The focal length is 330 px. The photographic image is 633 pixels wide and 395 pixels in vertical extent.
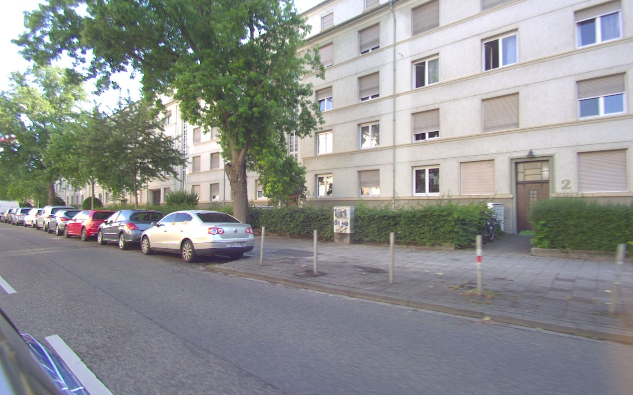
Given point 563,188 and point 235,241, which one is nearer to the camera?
point 235,241

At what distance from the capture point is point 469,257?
882 cm

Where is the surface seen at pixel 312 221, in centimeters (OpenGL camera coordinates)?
(4, -101, -1390)

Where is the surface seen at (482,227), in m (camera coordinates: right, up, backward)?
(6.08, -1.09, -11.71)

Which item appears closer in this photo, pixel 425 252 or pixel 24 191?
pixel 425 252

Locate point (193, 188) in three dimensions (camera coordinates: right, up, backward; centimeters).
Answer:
(-1273, 84, -3540)

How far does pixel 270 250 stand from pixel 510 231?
11500mm

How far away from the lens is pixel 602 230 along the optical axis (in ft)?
26.4

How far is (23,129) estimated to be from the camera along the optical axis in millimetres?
37005

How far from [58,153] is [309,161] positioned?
22639 mm

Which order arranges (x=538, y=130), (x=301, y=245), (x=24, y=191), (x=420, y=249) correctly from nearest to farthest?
1. (x=420, y=249)
2. (x=301, y=245)
3. (x=538, y=130)
4. (x=24, y=191)

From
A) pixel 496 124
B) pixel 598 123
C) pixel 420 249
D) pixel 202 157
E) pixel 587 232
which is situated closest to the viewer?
pixel 587 232

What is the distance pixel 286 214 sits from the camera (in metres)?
14.8

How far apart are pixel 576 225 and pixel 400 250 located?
4552 mm

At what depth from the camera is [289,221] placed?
48.5 ft

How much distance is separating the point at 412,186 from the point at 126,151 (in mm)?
19674

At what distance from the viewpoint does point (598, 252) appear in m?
7.98

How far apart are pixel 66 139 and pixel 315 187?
25.0 metres

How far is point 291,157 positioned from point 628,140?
13.9m

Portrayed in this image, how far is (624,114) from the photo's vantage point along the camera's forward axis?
12901mm

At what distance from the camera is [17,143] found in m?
42.6

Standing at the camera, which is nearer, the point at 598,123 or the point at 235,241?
the point at 235,241

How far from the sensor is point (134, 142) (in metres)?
24.0
